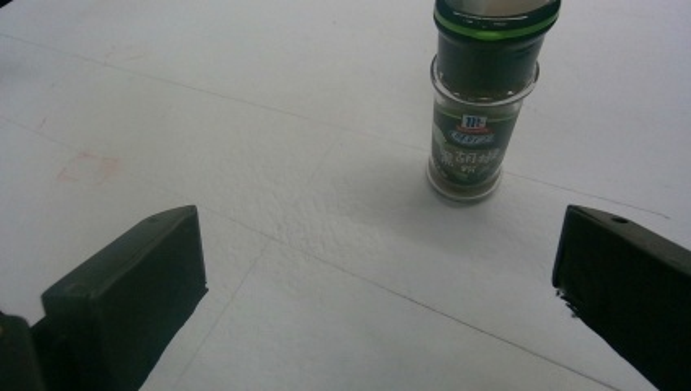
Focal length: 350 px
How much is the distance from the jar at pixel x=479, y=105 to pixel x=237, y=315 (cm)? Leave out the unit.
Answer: 15.6
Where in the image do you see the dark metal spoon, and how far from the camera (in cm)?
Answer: Dark metal spoon not found.
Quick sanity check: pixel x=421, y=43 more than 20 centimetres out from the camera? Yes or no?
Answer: Yes.
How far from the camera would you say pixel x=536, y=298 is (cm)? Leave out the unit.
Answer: 16.8
